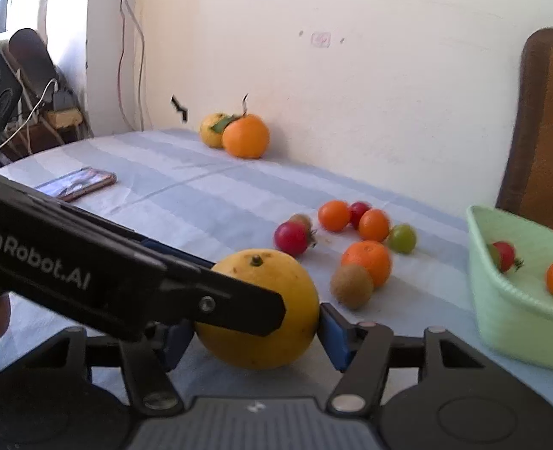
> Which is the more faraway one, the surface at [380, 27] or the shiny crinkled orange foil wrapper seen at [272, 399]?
not in this picture
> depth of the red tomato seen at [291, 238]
~0.243m
